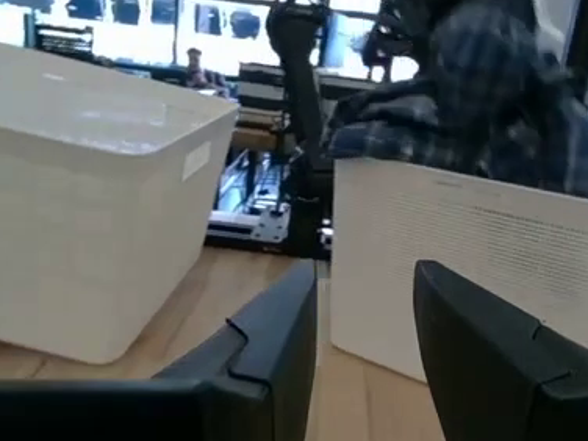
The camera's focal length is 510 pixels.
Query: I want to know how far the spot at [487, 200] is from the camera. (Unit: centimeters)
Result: 38.8
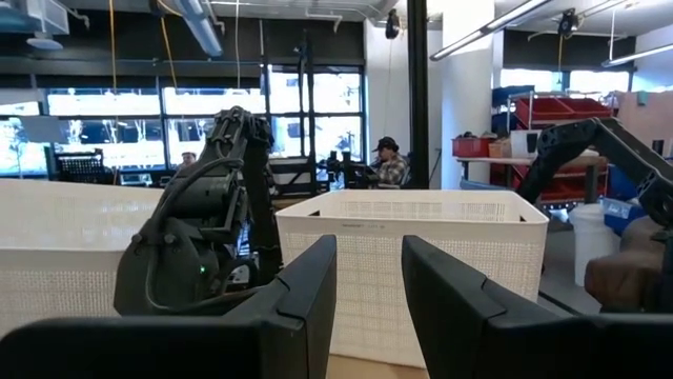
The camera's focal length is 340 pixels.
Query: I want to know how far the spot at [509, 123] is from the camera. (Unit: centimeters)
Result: 361.8
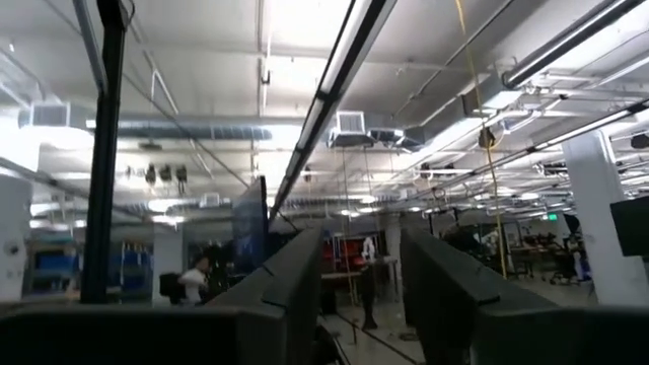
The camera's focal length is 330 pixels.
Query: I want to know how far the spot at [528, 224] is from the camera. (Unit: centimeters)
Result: 533.4
